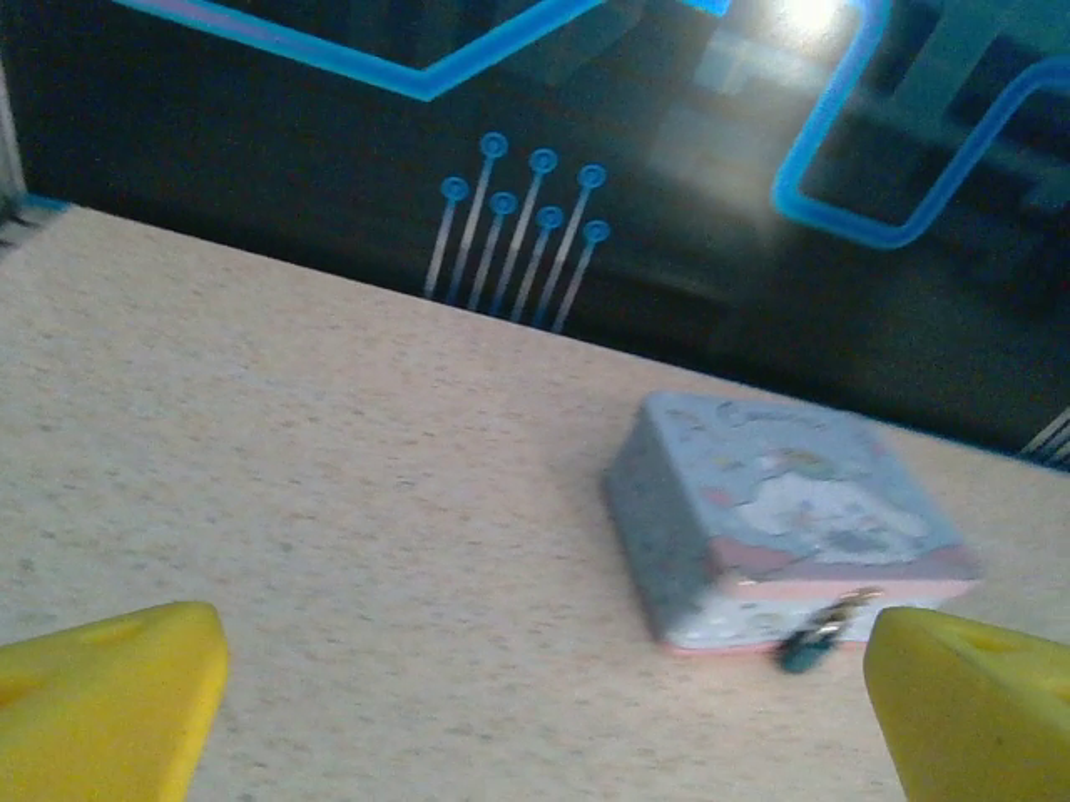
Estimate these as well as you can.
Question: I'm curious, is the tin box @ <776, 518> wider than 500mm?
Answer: No.

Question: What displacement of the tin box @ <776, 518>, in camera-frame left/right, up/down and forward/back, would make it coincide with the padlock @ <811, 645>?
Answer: Right: 23mm, then down: 70mm, then forward: 12mm.

